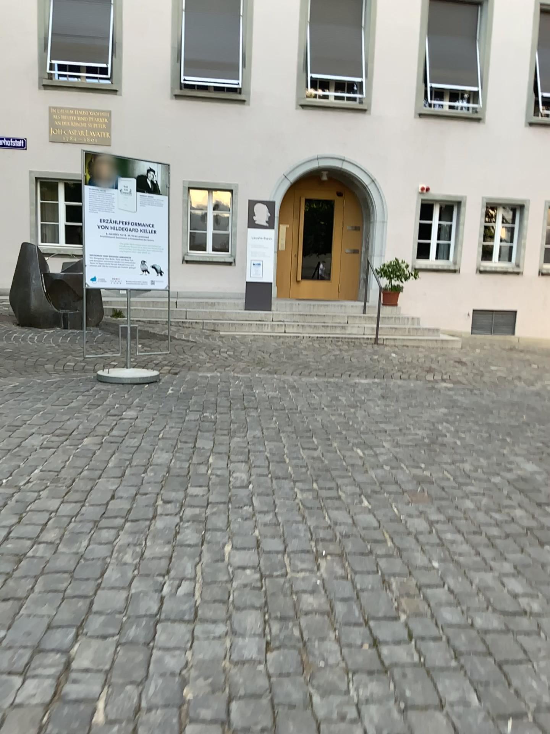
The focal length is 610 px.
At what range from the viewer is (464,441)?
15.9 feet

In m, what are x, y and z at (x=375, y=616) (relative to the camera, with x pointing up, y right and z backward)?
(-0.94, 0.37, -2.22)

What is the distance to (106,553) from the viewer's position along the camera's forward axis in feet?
8.23

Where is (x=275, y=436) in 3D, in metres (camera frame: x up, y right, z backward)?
(-0.56, 0.01, -4.44)

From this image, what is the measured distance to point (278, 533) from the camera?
9.31 ft

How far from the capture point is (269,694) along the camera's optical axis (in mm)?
1778

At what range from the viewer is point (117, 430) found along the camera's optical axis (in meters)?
4.23

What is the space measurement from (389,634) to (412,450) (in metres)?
2.42

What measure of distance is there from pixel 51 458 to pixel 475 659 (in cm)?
256

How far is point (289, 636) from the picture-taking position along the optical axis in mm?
2057

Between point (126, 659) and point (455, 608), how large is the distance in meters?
1.25

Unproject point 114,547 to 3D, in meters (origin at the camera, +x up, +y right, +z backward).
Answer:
(-0.79, -0.67, -2.56)

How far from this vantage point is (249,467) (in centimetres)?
372

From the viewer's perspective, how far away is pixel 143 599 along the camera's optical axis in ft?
7.19

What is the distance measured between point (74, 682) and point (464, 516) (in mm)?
2211

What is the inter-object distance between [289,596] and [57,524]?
3.73ft

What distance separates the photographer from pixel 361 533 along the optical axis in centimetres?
293

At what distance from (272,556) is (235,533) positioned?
0.26 metres
